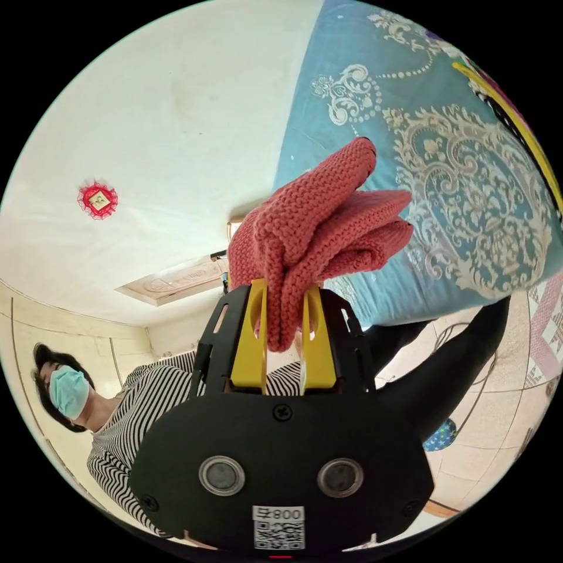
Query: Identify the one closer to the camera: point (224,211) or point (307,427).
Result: Point (307,427)
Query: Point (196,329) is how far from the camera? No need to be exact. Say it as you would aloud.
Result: Three hundred thirty-two centimetres
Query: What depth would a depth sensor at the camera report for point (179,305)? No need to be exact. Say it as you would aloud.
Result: Two hundred seventy-six centimetres
